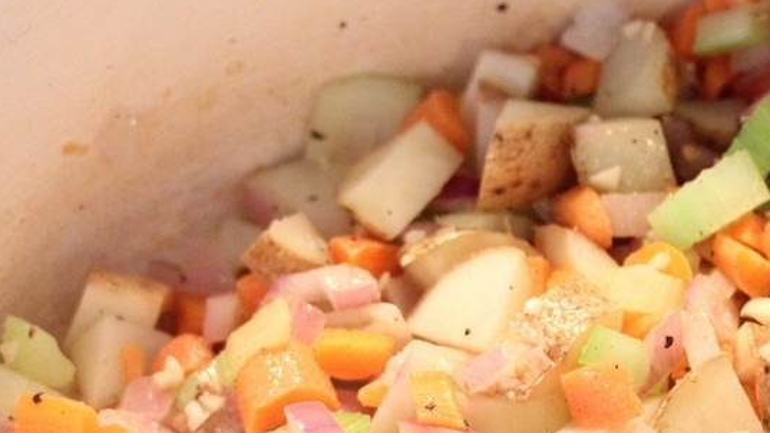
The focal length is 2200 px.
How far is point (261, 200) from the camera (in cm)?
45.1
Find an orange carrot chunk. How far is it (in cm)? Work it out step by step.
Location: (280, 384)
Endpoints: (238, 406), (320, 366)
Size in pixels = sqrt((320 - 238)**2 + (406 - 366)**2) = 91 px
True size ~ 1.7 cm
Depth = focal length * true size / size in pixels = 2200 * 1.7 / 91 = 41.1 cm
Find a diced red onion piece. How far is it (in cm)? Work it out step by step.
Location: (329, 287)
Endpoints: (267, 288), (377, 287)
Size in pixels = sqrt((377 - 267)**2 + (288 - 287)**2) = 110 px
True size ~ 2.2 cm
Depth = focal length * true size / size in pixels = 2200 * 2.2 / 110 = 44.0 cm
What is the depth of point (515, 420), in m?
0.405
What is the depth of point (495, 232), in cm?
43.7
